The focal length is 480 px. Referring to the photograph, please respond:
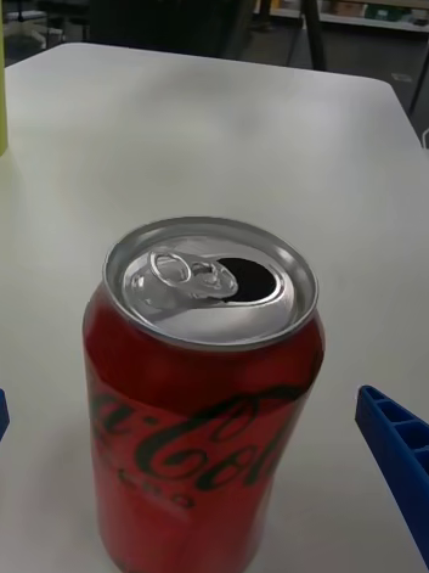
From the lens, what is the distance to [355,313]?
317 mm

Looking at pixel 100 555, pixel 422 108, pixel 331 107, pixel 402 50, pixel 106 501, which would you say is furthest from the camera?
pixel 402 50

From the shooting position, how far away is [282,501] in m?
0.208

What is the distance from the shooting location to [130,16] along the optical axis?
1.406 meters

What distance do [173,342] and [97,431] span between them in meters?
0.045

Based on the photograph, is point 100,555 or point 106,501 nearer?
point 106,501

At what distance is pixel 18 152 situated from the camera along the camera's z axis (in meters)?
0.466

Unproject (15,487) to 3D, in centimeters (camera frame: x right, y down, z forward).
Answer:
(-8.4, 8.4, 19.9)

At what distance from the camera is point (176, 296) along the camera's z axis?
11.8 centimetres

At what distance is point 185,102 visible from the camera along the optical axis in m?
0.646

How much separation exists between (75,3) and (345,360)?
2.797 meters

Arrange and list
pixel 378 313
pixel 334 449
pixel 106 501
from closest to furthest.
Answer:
pixel 106 501 → pixel 334 449 → pixel 378 313

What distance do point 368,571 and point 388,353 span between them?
12.8 centimetres

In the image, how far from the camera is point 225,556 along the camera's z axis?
0.161 metres

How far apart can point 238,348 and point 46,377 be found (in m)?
0.170

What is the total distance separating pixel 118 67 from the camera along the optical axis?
773 millimetres

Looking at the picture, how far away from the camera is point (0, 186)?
40.4 centimetres

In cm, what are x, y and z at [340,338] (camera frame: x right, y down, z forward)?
(7.6, 3.1, 29.5)

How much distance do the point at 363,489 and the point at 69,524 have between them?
0.126m

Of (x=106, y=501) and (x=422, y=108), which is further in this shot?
(x=422, y=108)

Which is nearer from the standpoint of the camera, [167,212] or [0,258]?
[0,258]

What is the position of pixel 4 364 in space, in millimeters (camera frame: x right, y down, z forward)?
(-112, 41, 250)

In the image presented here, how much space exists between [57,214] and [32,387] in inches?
6.98
